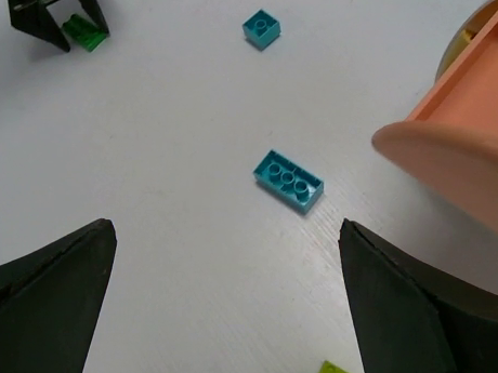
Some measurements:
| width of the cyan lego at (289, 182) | 0.036 meters |
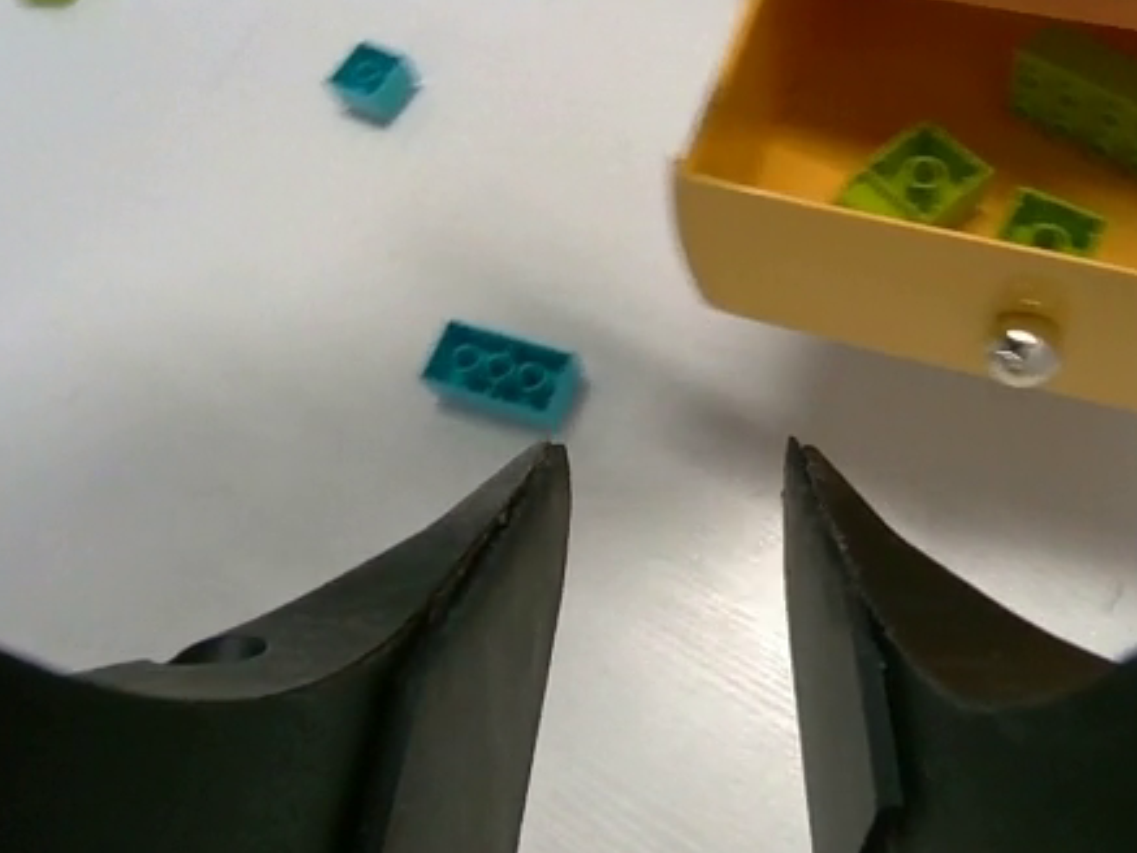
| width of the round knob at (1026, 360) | 0.019 meters |
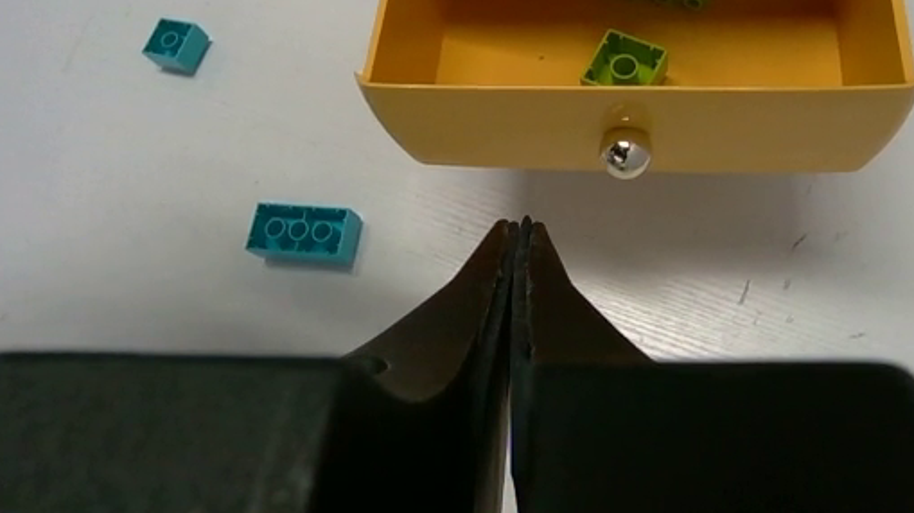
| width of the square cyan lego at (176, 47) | 0.040 meters |
